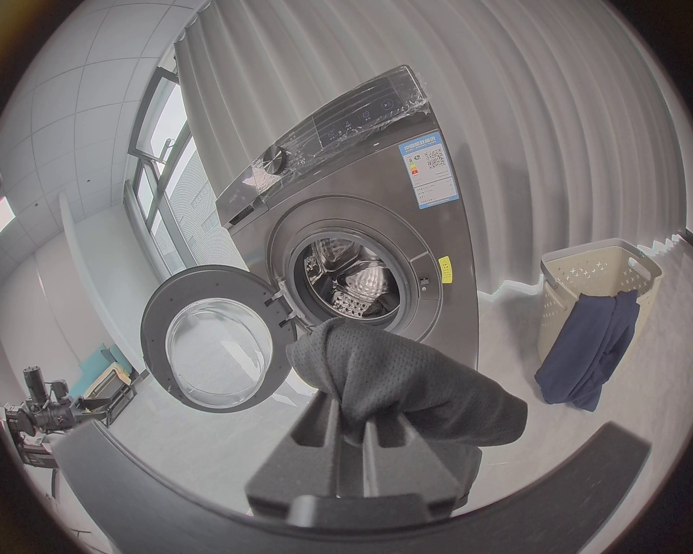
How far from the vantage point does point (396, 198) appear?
0.298m

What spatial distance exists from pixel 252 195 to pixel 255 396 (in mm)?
570

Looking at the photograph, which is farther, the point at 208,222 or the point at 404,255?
the point at 208,222

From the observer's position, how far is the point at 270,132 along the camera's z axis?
773 mm

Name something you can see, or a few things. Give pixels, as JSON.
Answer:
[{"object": "pinched dark garment", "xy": [404, 383]}]

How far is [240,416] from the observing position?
73.5 cm

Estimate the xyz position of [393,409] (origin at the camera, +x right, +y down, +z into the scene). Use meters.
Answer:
(0.020, 0.057, 0.069)

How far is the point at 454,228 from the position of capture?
28.4cm

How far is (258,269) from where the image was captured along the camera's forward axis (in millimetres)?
534

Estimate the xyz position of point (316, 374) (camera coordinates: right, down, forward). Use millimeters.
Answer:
(-15, 46, 80)

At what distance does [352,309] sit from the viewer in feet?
2.202

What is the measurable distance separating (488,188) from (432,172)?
629 mm

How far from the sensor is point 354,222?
35.7cm

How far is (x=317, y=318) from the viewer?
0.547 meters

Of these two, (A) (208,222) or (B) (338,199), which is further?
(A) (208,222)

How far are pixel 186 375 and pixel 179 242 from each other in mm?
2512

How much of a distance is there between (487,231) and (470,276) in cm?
57.2

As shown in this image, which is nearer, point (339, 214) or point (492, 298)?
point (339, 214)
